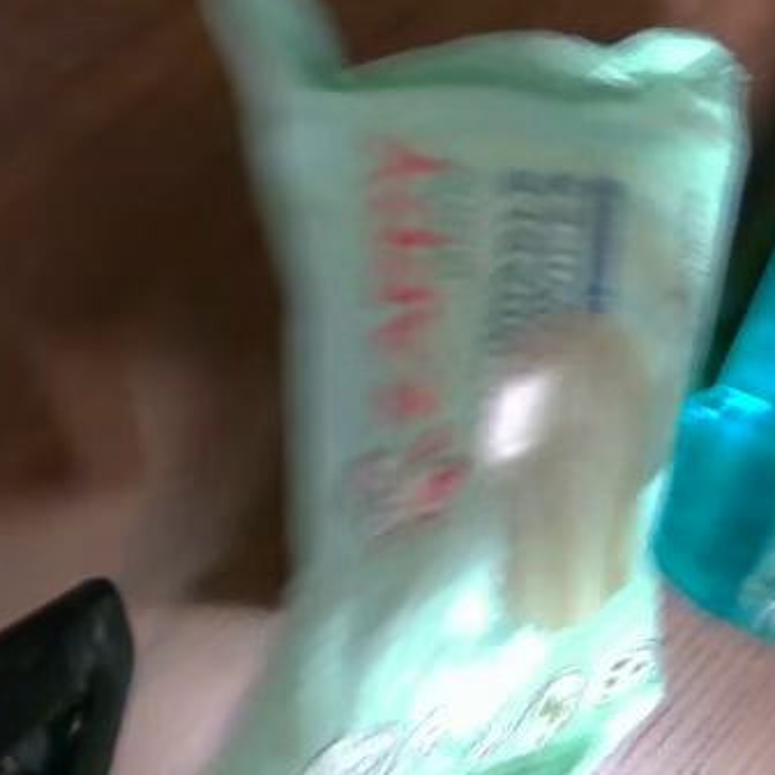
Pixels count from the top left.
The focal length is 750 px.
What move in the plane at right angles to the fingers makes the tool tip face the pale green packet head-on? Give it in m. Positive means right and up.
(0.002, 0.053)
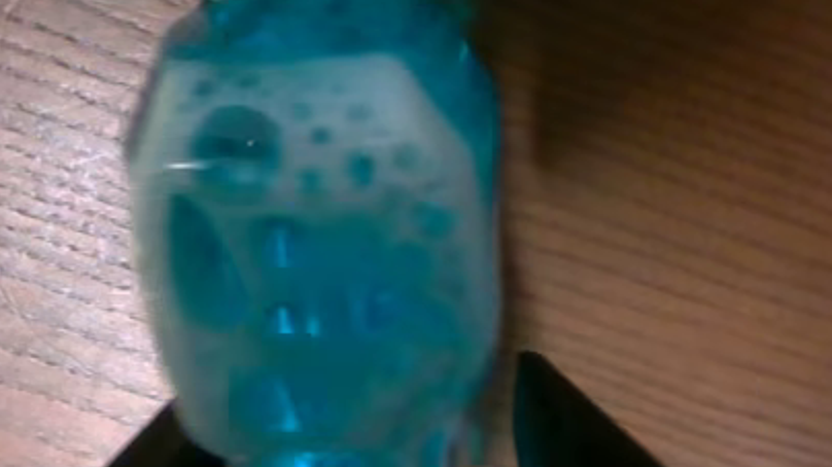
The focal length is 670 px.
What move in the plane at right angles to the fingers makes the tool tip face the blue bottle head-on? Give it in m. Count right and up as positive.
(-0.003, 0.049)
